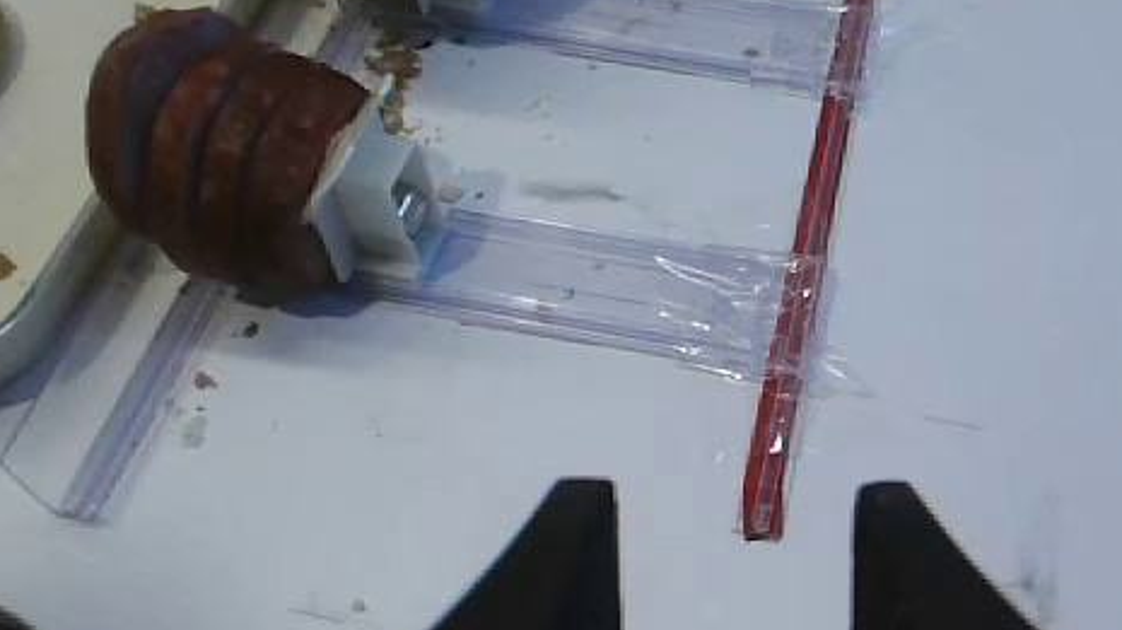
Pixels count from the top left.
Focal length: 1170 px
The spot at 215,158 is 5.7 centimetres above the table.
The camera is 28.4 centimetres above the table.
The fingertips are 16.8 centimetres off the table.
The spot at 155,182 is 5.4 centimetres above the table.
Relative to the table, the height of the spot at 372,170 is 4.6 centimetres.
